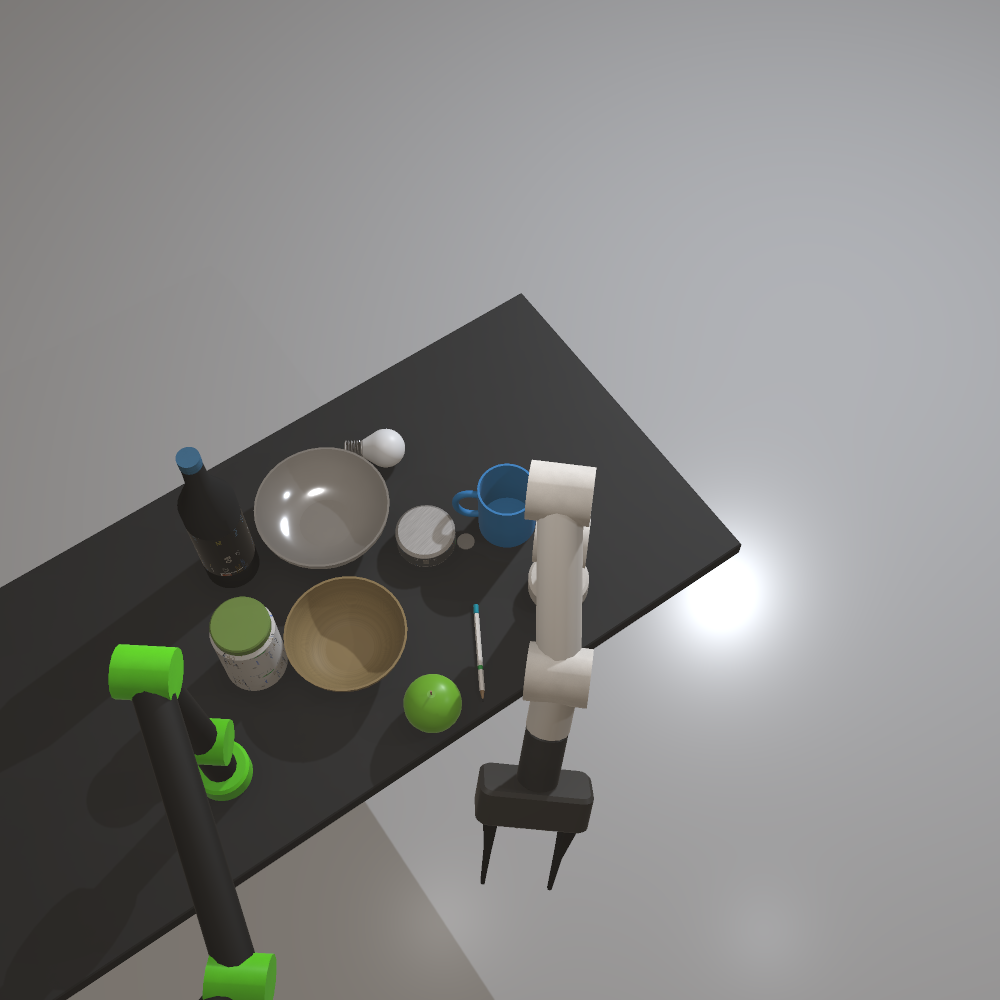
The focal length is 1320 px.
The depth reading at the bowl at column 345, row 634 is 1.83 meters.
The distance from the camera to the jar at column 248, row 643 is 1.68 meters.
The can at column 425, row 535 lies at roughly 1.86 meters from the camera.
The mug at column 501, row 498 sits 1.93 meters from the camera.
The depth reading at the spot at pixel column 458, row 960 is 2.31 meters.
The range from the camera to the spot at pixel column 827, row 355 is 2.91 meters.
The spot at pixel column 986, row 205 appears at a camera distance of 3.11 meters.
